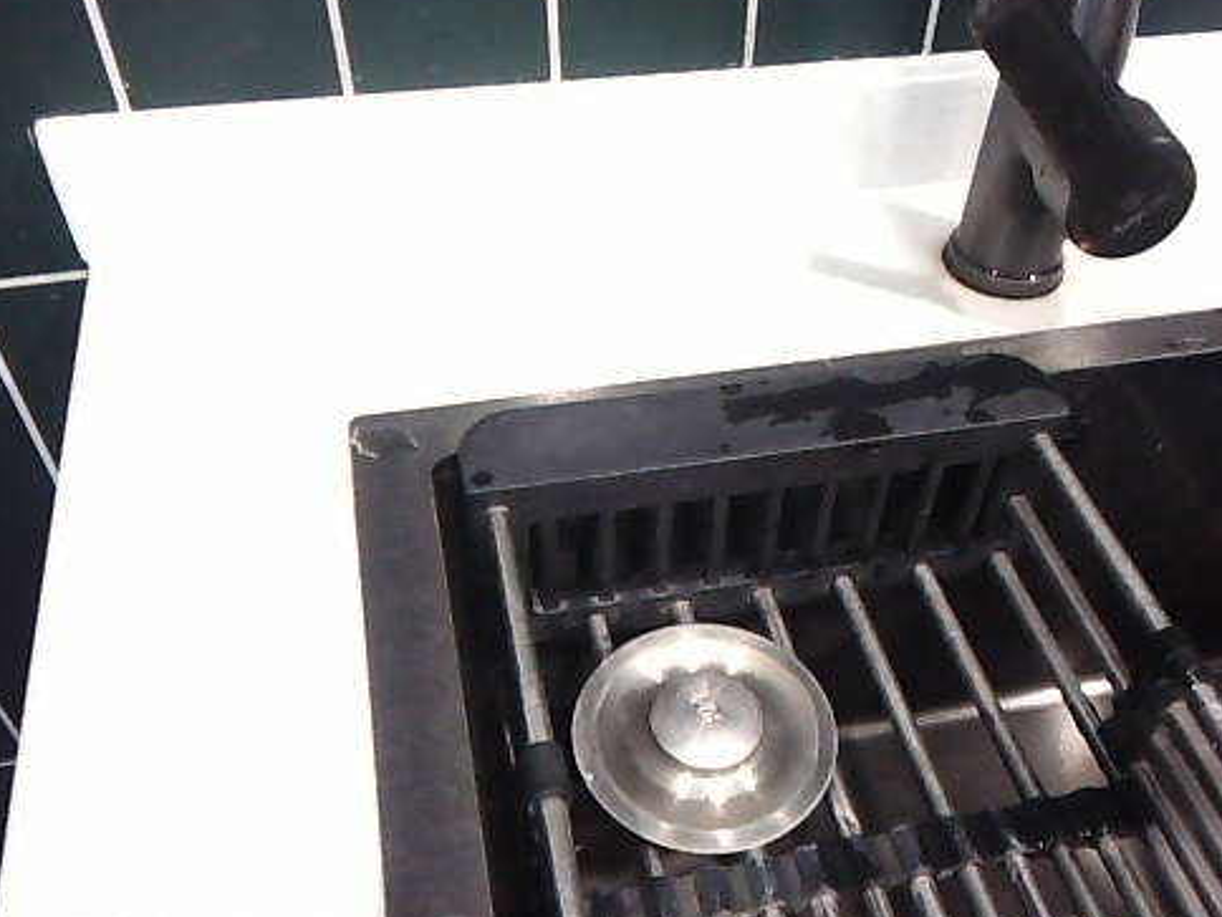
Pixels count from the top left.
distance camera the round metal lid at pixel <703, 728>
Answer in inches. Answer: Looks like 14.4 inches.
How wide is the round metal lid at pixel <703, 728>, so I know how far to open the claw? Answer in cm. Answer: Around 8.4 centimetres, I'd say.
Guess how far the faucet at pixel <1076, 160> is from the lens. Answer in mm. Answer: 357 millimetres from the camera.
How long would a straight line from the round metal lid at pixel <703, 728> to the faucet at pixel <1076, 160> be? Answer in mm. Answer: About 213 millimetres.
